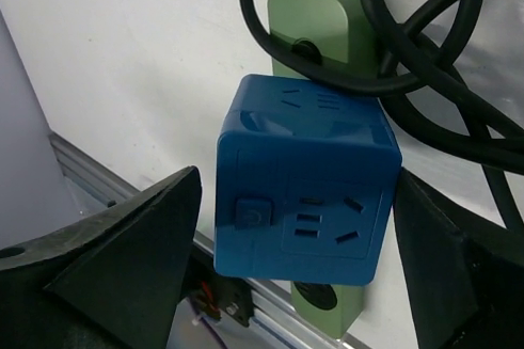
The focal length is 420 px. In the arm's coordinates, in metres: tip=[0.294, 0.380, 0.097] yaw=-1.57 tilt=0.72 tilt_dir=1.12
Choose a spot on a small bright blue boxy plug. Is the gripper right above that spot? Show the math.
Small bright blue boxy plug: at (308, 154)
Where the gripper would land: (294, 177)
Gap right in the image ≈ 0.012 m
Gap up in the image ≈ 0.019 m
Image right, in the arm's axes = (cos(yaw), sin(yaw)) = (cos(-1.57), sin(-1.57)) = (0.001, -1.000)
Image up, in the arm's axes = (-sin(yaw), cos(yaw)) = (1.000, 0.001)
Move = gap right × image right + gap up × image up = 0.012 × (0.001, -1.000) + 0.019 × (1.000, 0.001) = (0.019, -0.012) m
Target = tip + move = (0.294, 0.380) + (0.019, -0.012) = (0.313, 0.368) m
Length of the move = √(0.019² + (-0.012)²) = 0.022 m
Lined up (within 0.02 m)? 0.022 ≥ 0.02, so no
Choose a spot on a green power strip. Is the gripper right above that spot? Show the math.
Green power strip: at (323, 25)
Where the gripper would land: (294, 177)
Gap right in the image ≈ -0.027 m (as if seen from straight overhead; perspective puts the point's pixel right of the landing spot)
Gap up in the image ≈ 0.034 m
Image right, in the arm's axes = (cos(yaw), sin(yaw)) = (cos(-1.57), sin(-1.57)) = (0.001, -1.000)
Image up, in the arm's axes = (-sin(yaw), cos(yaw)) = (1.000, 0.001)
Move = gap right × image right + gap up × image up = -0.027 × (0.001, -1.000) + 0.034 × (1.000, 0.001) = (0.034, 0.027) m
Target = tip + move = (0.294, 0.380) + (0.034, 0.027) = (0.328, 0.407) m
Length of the move = √(0.034² + 0.027²) = 0.043 m
Lined up (within 0.02 m)? 0.043 ≥ 0.02, so no
